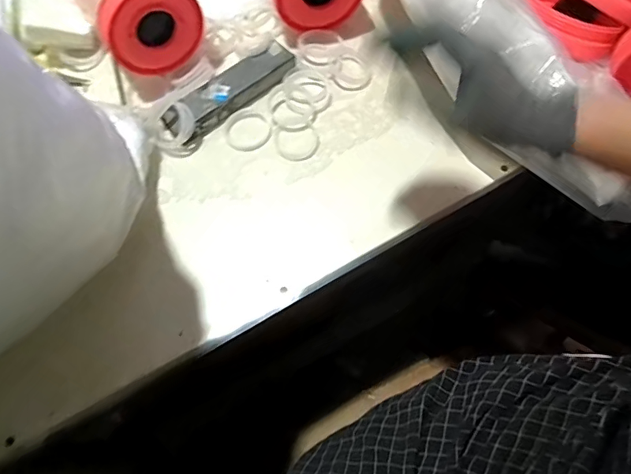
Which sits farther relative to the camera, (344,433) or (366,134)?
(366,134)

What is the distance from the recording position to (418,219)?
0.541m

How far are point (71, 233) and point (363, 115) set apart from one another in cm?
37.7

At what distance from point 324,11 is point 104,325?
1.646 ft

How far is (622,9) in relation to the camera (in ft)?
1.846

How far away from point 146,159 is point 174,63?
0.496 feet

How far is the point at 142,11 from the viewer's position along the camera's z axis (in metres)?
0.569

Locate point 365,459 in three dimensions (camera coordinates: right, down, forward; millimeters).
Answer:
(48, 212, 432)

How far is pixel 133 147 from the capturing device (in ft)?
1.817

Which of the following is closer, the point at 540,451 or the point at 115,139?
the point at 540,451

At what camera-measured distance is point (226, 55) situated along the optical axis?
66.7 cm

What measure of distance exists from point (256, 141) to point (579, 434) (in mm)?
471

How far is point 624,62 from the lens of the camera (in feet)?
1.755

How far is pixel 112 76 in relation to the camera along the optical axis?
65.4cm

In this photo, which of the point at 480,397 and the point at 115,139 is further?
the point at 115,139

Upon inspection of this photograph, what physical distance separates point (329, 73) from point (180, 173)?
24.3 cm

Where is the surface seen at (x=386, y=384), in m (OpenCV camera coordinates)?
(0.136, 0.280, 0.861)

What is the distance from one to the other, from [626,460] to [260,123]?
0.514 m

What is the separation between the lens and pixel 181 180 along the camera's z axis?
0.581 m

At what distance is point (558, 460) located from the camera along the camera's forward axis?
0.344 metres

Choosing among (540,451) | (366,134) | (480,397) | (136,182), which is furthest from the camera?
(366,134)

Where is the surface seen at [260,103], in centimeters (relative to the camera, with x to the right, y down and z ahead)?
(-7.3, -18.0, 61.2)

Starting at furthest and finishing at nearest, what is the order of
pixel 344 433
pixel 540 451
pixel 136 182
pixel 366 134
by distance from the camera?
1. pixel 366 134
2. pixel 136 182
3. pixel 344 433
4. pixel 540 451
